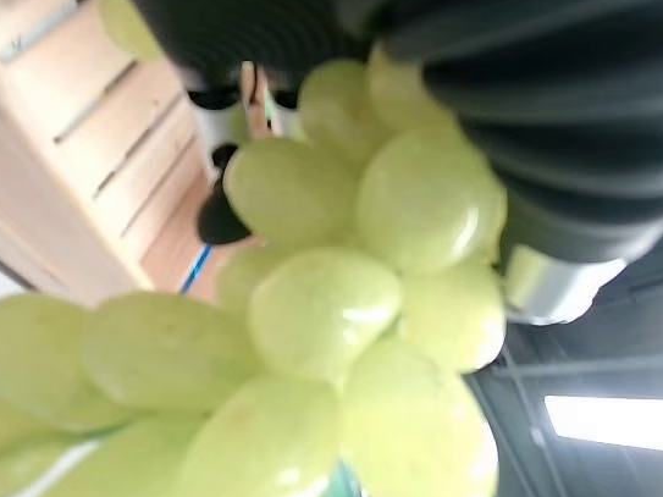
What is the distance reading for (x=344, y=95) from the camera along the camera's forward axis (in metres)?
0.087

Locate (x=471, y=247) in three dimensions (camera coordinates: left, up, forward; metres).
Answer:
(-0.027, 0.000, 0.072)

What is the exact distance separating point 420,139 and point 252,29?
0.045 metres

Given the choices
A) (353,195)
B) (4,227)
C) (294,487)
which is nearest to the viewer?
(294,487)

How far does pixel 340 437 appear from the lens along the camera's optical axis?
0.073 m

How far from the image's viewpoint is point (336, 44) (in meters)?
0.088

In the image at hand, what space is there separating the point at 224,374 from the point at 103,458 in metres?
0.027

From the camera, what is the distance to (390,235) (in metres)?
0.071

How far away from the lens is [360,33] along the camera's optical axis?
0.067m

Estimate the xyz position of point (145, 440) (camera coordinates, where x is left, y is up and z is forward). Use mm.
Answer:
(36, -37, 72)

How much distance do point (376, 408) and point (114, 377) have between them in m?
0.049

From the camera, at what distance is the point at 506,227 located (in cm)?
7.8

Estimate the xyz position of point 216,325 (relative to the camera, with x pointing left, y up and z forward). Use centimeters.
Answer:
(2.3, -1.6, 7.8)

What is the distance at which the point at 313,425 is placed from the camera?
68mm

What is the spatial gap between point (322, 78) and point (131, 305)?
63 mm

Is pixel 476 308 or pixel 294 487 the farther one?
pixel 476 308

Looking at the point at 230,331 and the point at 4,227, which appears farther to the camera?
the point at 4,227

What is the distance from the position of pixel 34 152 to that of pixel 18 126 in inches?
0.60

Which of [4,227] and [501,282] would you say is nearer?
[501,282]

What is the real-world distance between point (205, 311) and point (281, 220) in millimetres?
25

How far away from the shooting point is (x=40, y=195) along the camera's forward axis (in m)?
0.230

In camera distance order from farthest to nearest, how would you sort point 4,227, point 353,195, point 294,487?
point 4,227 → point 353,195 → point 294,487

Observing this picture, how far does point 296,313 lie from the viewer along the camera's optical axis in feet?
0.215
